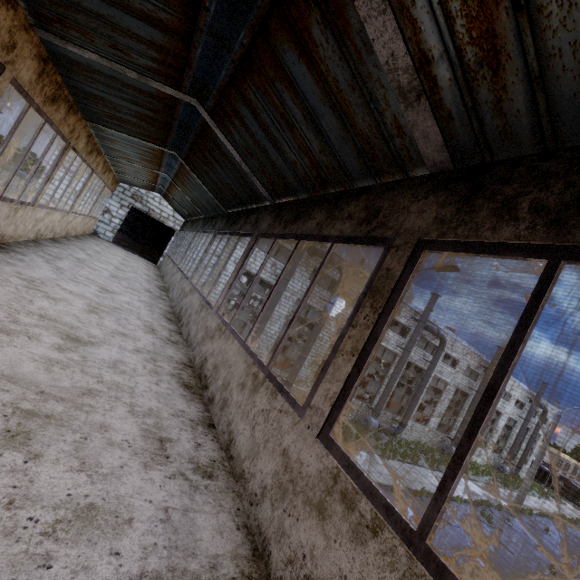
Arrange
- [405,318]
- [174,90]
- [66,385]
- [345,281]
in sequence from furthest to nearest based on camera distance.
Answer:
[405,318]
[345,281]
[174,90]
[66,385]

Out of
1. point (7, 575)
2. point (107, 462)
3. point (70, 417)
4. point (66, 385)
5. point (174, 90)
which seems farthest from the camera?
point (174, 90)

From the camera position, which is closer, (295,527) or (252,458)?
(295,527)

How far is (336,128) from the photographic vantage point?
2.59 metres

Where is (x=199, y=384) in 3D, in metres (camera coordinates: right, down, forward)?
(-1.21, 1.27, 3.89)

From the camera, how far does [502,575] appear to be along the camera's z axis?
13094mm

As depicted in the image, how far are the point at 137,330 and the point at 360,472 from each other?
13.7 feet

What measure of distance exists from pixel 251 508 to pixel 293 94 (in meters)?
3.45

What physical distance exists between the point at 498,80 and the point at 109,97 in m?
5.52

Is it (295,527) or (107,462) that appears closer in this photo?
(295,527)

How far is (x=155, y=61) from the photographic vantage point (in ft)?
11.2

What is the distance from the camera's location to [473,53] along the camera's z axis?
150 cm

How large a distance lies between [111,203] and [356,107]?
15.7 m

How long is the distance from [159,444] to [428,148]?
308cm

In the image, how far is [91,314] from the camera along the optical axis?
4.29 meters

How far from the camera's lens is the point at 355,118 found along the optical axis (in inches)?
92.7

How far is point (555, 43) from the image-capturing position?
1.27m

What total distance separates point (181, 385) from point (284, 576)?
237 cm

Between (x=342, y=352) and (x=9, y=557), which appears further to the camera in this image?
(x=342, y=352)

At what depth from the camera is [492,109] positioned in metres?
1.63

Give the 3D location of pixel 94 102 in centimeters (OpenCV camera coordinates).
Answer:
(-341, -326, 506)

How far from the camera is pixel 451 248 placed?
1.79 metres

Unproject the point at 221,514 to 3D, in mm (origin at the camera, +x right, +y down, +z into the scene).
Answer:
(-476, 1560, 2018)
